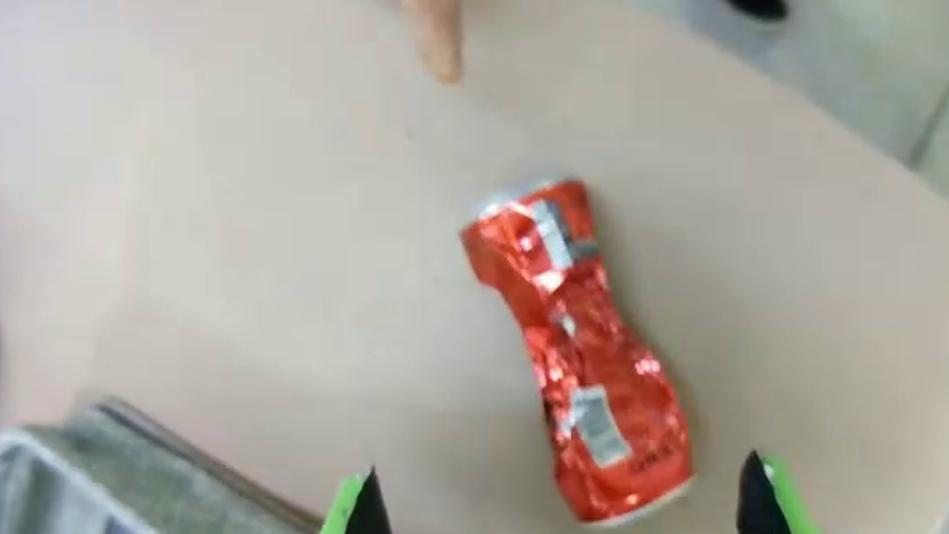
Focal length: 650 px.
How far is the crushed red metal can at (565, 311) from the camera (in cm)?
22.6
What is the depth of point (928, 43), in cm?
102.4
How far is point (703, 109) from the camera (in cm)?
26.1
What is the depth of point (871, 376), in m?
0.263
